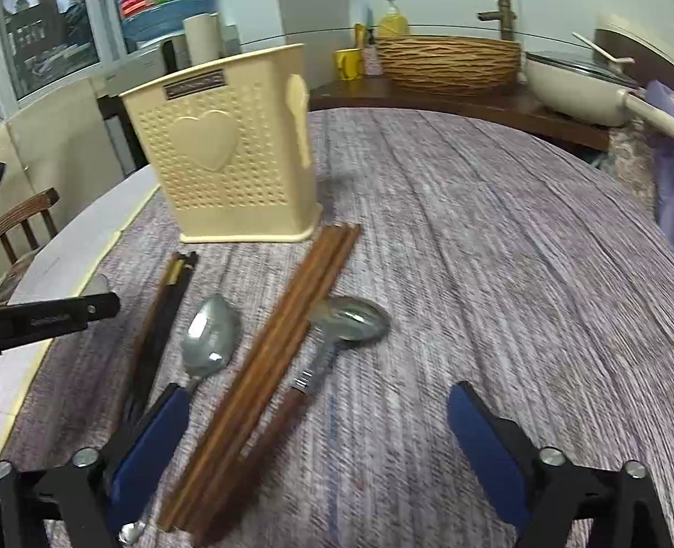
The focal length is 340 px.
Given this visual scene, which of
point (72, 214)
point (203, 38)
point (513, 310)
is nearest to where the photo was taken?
point (513, 310)

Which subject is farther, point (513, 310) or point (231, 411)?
point (513, 310)

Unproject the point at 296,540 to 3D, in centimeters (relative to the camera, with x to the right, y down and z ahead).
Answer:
(-1.6, 11.3, 11.3)

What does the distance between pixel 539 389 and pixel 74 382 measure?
300mm

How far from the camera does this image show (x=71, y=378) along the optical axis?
188 mm

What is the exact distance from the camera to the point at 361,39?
95.7cm

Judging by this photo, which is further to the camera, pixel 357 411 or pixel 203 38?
pixel 203 38

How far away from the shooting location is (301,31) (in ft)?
2.626

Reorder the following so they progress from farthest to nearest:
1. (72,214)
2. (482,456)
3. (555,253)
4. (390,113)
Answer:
(72,214) > (390,113) > (555,253) > (482,456)

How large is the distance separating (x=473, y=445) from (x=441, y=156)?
0.377 metres

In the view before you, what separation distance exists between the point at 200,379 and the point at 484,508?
16.6 centimetres

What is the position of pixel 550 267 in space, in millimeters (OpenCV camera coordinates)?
(162, -7, 225)

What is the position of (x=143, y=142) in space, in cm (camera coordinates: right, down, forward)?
(-15.7, -11.1, 23.7)

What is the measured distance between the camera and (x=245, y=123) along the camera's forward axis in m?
0.219

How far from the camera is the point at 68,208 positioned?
77.3cm

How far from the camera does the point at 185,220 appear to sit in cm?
29.0

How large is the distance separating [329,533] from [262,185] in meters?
0.233

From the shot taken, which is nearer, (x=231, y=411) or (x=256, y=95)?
(x=231, y=411)

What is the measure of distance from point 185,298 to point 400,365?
165 mm

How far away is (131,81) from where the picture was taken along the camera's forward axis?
695 mm

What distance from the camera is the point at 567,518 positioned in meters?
0.044

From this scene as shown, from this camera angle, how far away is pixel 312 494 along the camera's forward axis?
13.0 centimetres

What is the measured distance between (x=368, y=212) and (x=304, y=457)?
218 mm
